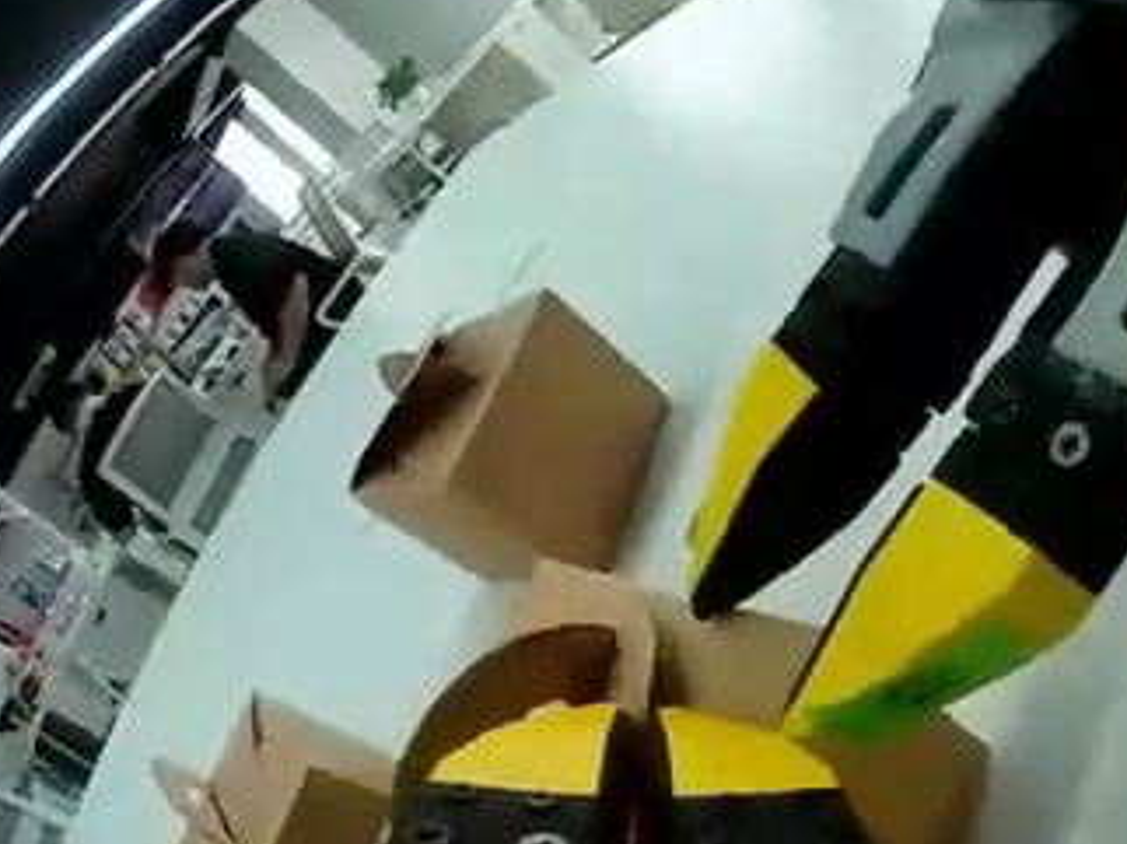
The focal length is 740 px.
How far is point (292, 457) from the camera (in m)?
0.834
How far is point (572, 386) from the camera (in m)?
0.305
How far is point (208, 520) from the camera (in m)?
2.302
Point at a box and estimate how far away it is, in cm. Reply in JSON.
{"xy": [509, 450], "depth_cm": 27.8}
